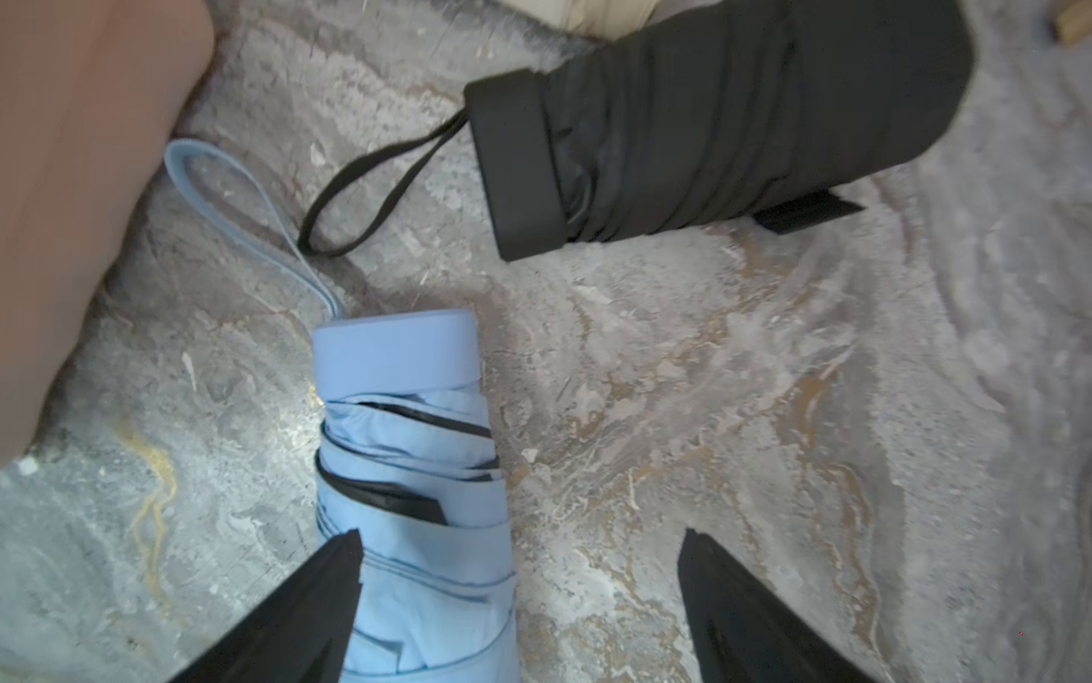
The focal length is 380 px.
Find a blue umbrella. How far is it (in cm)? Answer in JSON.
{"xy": [413, 474], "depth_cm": 11.3}
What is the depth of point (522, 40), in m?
0.142
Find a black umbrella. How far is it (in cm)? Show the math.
Pixel: (739, 117)
Edge pixels: (362, 156), (961, 95)
Apparent span = √((961 − 362)² + (156 − 95)²) = 602 px
True span ≈ 20.3 cm
Depth = focal length × true span / apparent span = 380 × 20.3 / 602 = 12.8 cm
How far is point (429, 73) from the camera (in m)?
0.140
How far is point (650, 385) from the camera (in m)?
0.156
